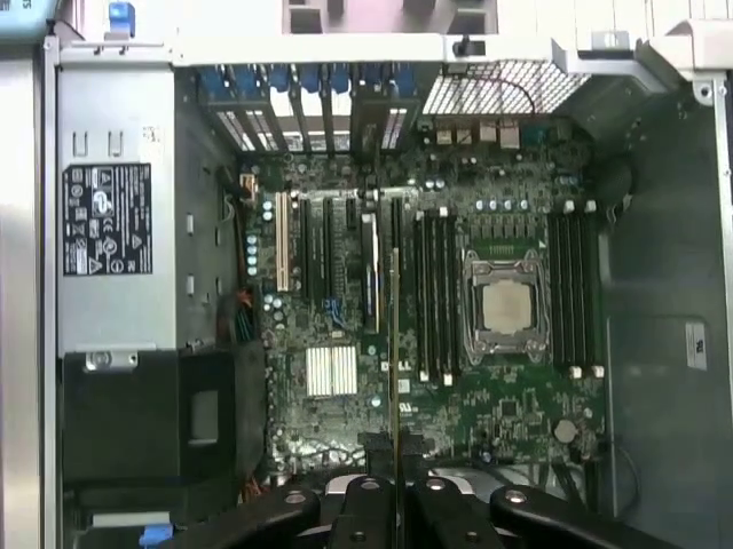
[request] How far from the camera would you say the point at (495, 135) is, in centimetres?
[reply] 39.0 centimetres
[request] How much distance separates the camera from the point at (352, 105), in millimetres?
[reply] 314 millimetres
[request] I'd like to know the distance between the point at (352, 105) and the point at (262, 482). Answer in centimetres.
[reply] 30.0 centimetres
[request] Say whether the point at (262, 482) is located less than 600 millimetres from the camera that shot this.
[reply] yes
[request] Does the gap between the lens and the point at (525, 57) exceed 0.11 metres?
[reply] yes
